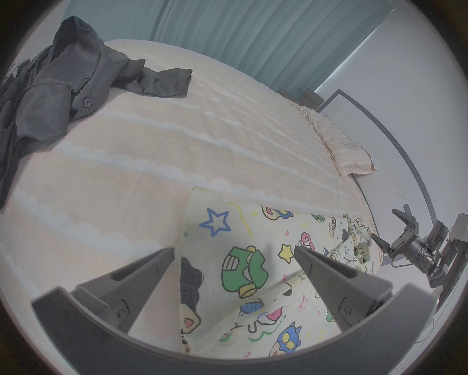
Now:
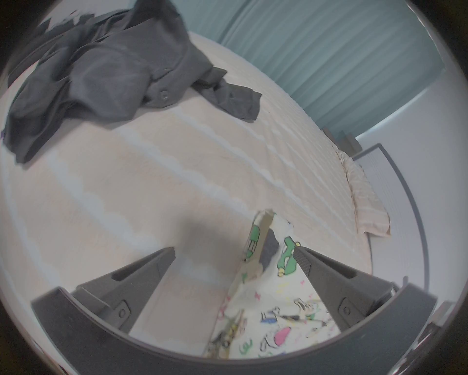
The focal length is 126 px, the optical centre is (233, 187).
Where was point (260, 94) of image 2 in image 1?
[190, 70]
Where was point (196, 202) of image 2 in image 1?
[125, 180]
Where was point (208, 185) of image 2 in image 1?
[135, 162]
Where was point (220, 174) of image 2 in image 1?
[147, 148]
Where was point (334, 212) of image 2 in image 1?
[305, 160]
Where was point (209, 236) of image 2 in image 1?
[143, 208]
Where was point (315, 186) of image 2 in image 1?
[273, 139]
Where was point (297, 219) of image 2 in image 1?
[254, 172]
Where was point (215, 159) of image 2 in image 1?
[142, 137]
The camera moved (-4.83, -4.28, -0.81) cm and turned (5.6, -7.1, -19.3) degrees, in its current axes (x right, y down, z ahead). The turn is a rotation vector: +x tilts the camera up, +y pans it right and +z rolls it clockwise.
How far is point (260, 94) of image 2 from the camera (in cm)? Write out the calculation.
Same point in image 1: (190, 70)
Lens distortion: too large to triangulate
Estimated depth ≈ 27.0 cm
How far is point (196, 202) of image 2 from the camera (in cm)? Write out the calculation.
Same point in image 1: (125, 180)
Lens distortion: too large to triangulate
Estimated depth ≈ 12.0 cm
